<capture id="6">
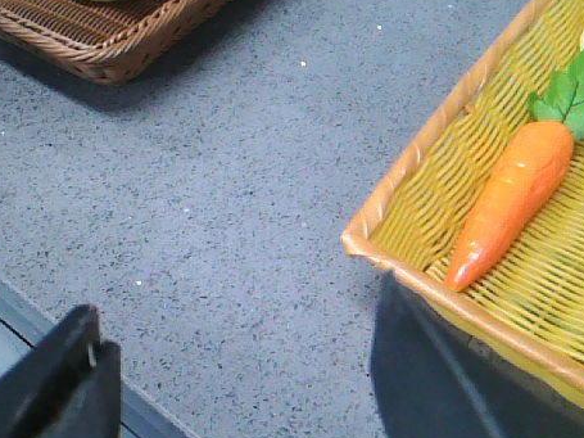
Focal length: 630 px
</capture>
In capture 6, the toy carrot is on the right.
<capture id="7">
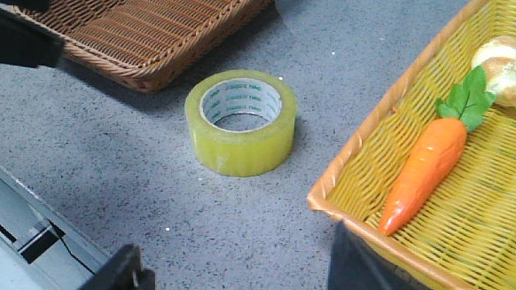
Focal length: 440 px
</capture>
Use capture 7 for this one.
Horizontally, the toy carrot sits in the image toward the right.
